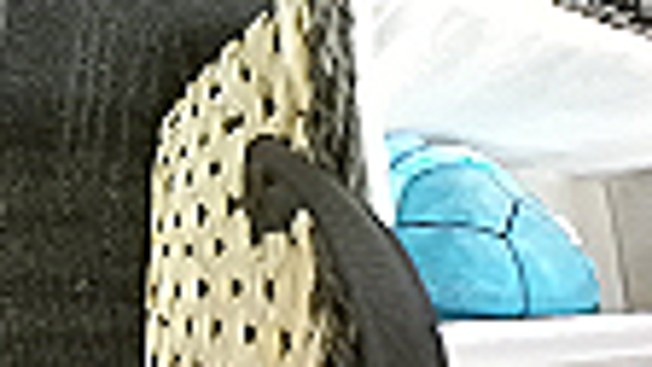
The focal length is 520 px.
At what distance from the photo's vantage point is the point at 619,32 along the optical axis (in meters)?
0.226

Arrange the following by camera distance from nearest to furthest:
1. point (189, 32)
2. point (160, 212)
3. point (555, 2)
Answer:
point (555, 2) < point (160, 212) < point (189, 32)

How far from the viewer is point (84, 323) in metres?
0.255

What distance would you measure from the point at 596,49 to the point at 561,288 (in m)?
0.108

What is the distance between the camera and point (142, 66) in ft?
0.976

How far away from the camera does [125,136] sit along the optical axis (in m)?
0.284

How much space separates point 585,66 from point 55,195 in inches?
10.39

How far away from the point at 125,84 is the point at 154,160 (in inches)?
1.86

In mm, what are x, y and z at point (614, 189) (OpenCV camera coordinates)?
(229, 4, 446)

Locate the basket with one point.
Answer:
[224,311]

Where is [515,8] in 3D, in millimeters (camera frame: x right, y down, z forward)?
(69, -64, 199)

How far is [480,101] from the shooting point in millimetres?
280

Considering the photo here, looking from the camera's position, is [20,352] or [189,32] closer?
[20,352]

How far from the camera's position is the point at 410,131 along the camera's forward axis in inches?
12.23

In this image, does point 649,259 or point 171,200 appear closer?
point 171,200

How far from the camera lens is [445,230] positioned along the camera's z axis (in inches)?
10.00

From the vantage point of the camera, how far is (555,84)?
0.265 metres

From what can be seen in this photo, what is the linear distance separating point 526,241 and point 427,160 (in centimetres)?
6.4
